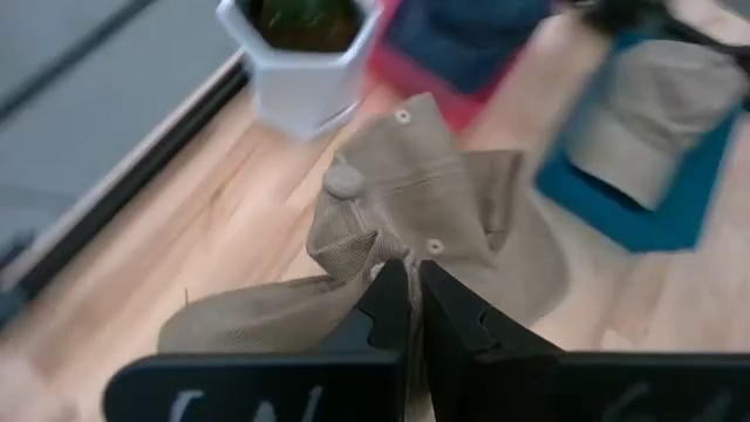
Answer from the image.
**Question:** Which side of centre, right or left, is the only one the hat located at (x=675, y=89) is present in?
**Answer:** right

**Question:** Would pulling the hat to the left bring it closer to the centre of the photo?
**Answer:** yes

